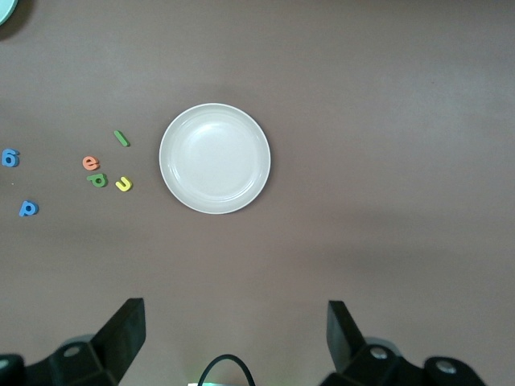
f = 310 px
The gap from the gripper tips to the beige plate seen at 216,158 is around 0.437 metres.
